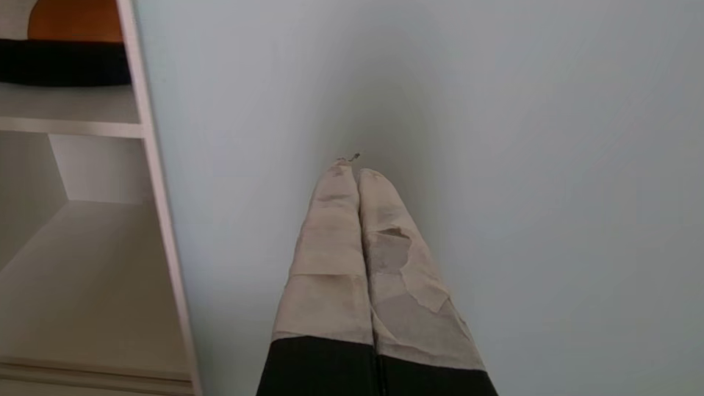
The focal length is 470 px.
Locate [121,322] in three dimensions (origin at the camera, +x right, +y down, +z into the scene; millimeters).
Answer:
(-428, 230, 836)

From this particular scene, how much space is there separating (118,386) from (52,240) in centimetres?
38.9

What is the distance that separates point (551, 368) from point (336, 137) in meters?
0.460

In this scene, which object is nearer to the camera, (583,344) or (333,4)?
(333,4)

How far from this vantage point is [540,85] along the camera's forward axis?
45.8cm

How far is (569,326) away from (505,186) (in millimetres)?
243

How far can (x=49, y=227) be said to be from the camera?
98.5cm

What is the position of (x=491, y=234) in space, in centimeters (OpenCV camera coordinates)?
(15.6, 4.1, 55.0)

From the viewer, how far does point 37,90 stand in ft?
1.599

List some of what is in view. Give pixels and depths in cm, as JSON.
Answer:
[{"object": "sliding wardrobe door", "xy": [498, 126], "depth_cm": 48.0}, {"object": "floor tracks", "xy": [43, 383], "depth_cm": 76.5}]

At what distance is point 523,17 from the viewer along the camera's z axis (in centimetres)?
42.4

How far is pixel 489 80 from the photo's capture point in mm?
454

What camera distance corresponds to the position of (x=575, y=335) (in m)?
0.641

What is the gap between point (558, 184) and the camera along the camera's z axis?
0.516 meters

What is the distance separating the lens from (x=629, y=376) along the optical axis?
2.256 feet

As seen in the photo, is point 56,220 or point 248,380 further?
point 56,220

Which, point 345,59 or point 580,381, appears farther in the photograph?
point 580,381

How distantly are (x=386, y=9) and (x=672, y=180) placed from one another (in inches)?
13.62
